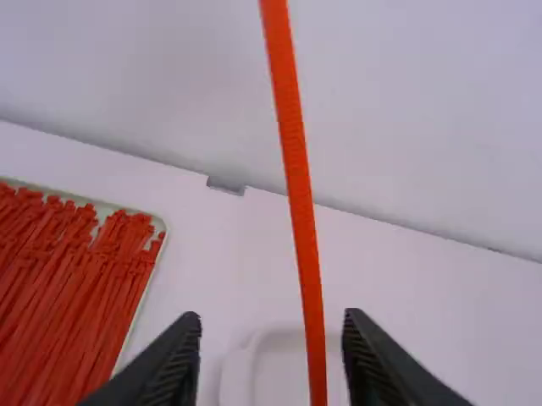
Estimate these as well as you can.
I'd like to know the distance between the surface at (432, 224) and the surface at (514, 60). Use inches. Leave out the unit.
12.2

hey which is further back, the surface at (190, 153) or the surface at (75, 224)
surface at (190, 153)

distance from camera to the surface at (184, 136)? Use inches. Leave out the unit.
21.7

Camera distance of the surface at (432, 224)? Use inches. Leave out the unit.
25.6

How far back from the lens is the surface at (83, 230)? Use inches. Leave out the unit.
16.4

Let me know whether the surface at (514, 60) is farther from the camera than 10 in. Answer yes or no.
Yes.

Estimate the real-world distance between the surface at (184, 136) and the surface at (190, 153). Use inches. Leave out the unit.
1.3

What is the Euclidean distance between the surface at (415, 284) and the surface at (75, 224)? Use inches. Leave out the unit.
19.8

